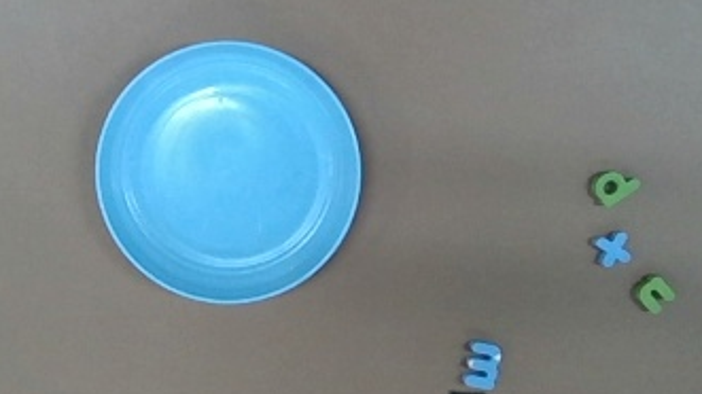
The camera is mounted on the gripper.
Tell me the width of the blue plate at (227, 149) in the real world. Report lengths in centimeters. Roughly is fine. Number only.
20
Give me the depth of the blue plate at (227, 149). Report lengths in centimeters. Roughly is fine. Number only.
64
